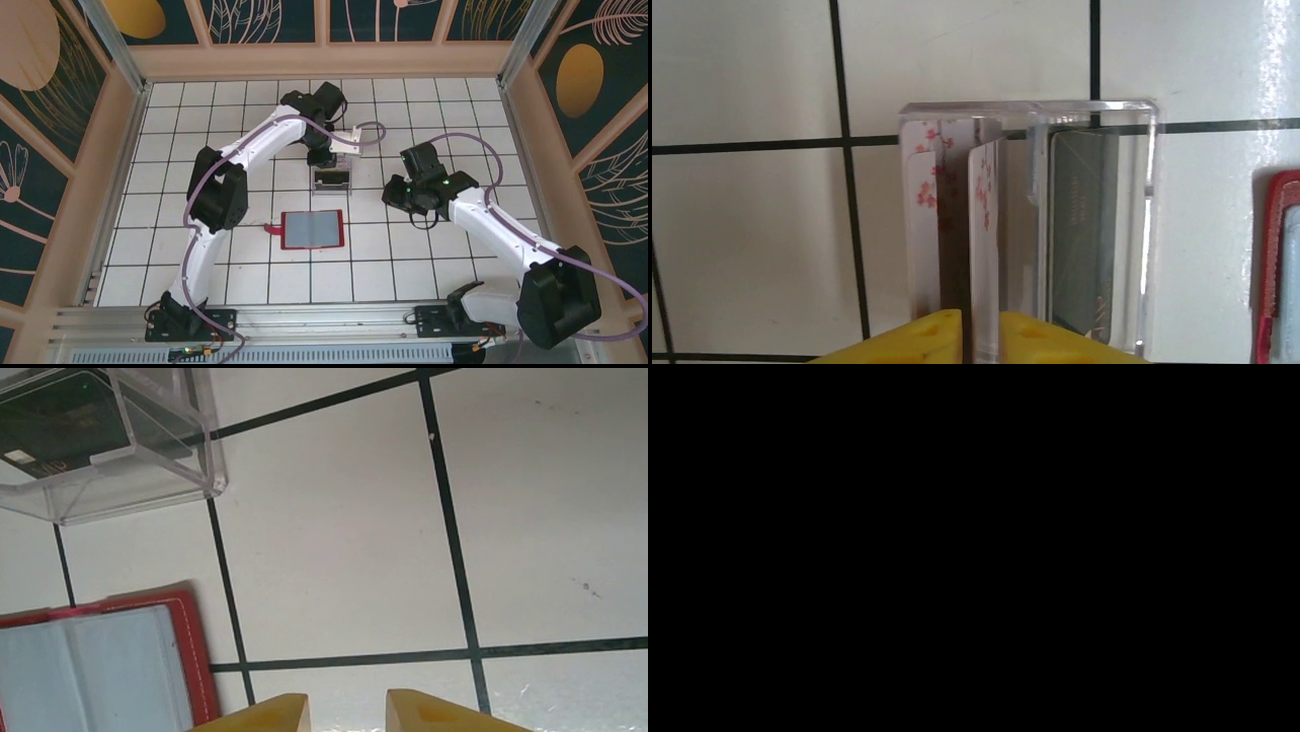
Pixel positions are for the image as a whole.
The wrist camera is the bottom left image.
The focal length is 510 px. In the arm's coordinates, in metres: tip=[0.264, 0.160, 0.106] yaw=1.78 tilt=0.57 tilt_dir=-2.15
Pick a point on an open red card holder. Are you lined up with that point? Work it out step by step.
Open red card holder: pixel (93, 688)
Going straight down, the gripper lands at: (457, 609)
Error right in the image ≈ -0.174 m
Error up in the image ≈ -0.049 m
Image right, in the arm's axes = (cos(yaw), sin(yaw)) = (cos(1.78), sin(1.78)) = (-0.208, 0.978)
Image up, in the arm's axes = (-sin(yaw), cos(yaw)) = (-0.978, -0.208)
Move = error right × image right + error up × image up = -0.174 × (-0.208, 0.978) + (-0.049) × (-0.978, -0.208) = (0.084, -0.160) m
New position = tip + move = (0.264, 0.160) + (0.084, -0.160) = (0.348, 0.000) m
Distance to move = √(0.084² + (-0.160)²) = 0.181 m
Lined up (within 0.02 m)? 0.181 ≥ 0.02, so no
